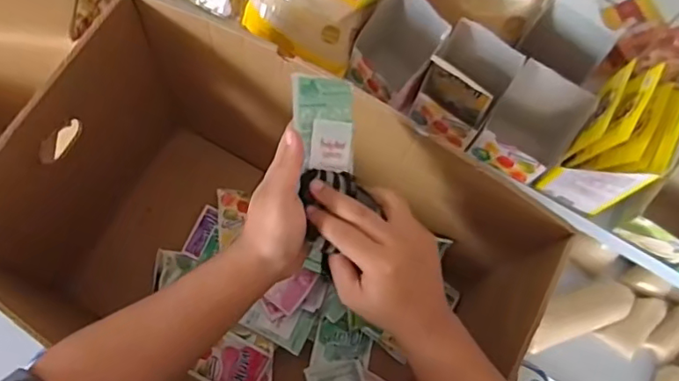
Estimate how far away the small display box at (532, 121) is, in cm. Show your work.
Edges: (564, 78), (501, 172)
True span ≈ 12.7 cm
Apparent span = √((564 - 501)² + (172 - 78)²) = 113 px
Focal length ≈ 540 px
Distance from the camera = focal length × true span / apparent span = 540 × 12.7 / 113 = 60.7 cm
